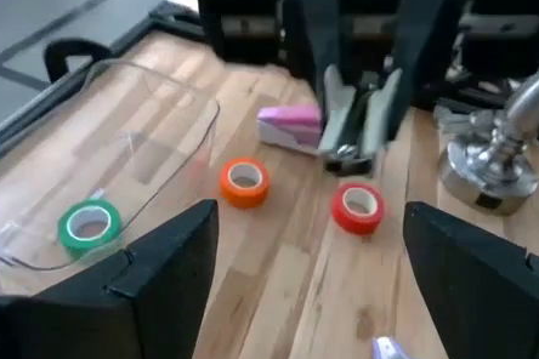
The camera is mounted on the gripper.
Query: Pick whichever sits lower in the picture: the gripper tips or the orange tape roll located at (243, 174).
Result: The gripper tips.
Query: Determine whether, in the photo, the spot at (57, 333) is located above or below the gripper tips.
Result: Below.
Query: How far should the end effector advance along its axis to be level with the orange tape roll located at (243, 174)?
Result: Approximately 14.3 inches.
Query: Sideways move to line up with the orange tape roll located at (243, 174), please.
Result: Left by 2.1 inches.
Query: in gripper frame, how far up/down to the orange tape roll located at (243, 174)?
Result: Down by 5.3 inches.
